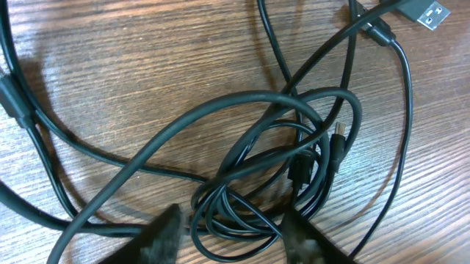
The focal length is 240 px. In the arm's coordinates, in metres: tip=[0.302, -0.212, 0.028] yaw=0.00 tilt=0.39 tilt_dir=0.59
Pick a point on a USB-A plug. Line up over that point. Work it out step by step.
USB-A plug: at (424, 11)
Spot straight below the gripper: (217, 189)
Error right in the picture ≈ 0.141 m
Error up in the picture ≈ 0.096 m
Picture right, in the arm's axes = (cos(yaw), sin(yaw)) = (cos(0.00), sin(0.00)) = (1.000, 0.000)
Picture up, in the arm's axes = (-sin(yaw), cos(yaw)) = (0.000, 1.000)
Move = error right * picture right + error up * picture up = 0.141 * (1.000, 0.000) + 0.096 * (0.000, 1.000) = (0.141, 0.096) m
Goal = tip + move = (0.302, -0.212) + (0.141, 0.096) = (0.443, -0.116) m
Distance to move = sqrt(0.141^2 + 0.096^2) = 0.171 m
Lined up to begin with (within 0.02 m)? 0.171 >= 0.02, so no
